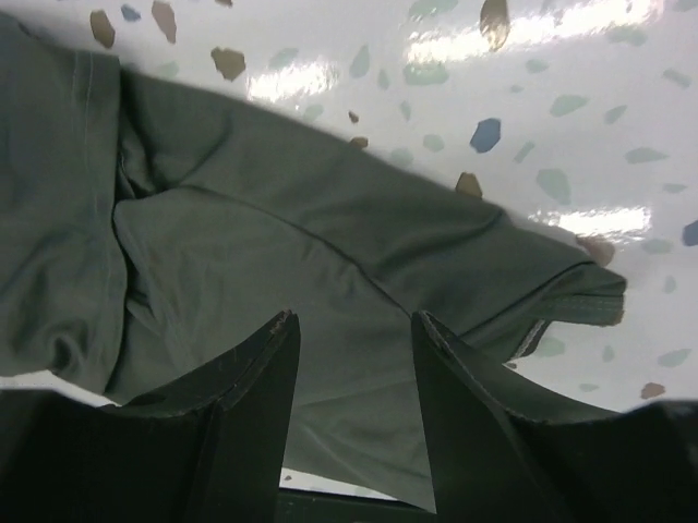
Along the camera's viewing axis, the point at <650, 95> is 17.0 cm out.
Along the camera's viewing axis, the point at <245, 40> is 20.9 cm out.
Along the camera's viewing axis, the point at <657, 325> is 19.8 cm out.
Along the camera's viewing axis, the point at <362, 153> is 20.9 cm out.
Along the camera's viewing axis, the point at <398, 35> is 18.9 cm out.
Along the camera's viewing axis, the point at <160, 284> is 24.8 cm out.
